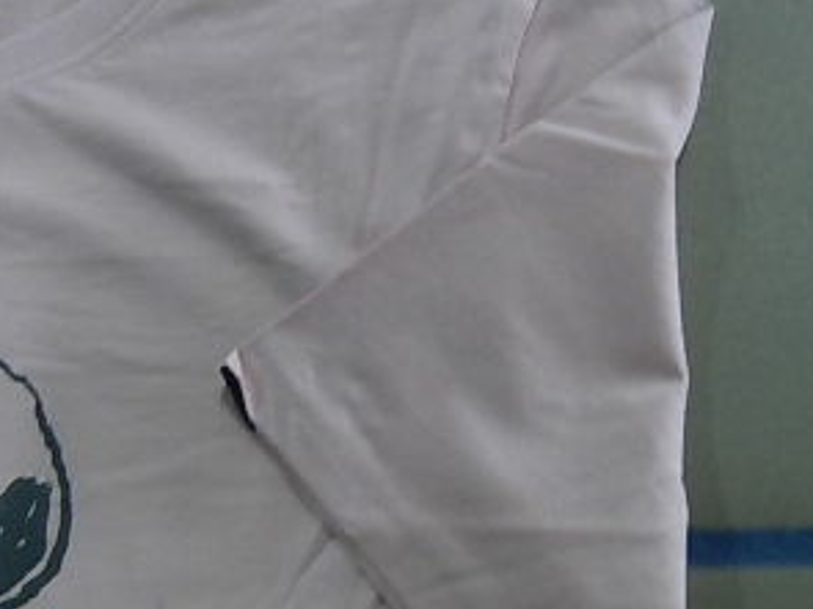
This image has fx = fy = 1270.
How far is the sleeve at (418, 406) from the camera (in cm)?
35.1
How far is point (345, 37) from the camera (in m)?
0.39
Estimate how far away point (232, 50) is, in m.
0.40
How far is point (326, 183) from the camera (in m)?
0.38
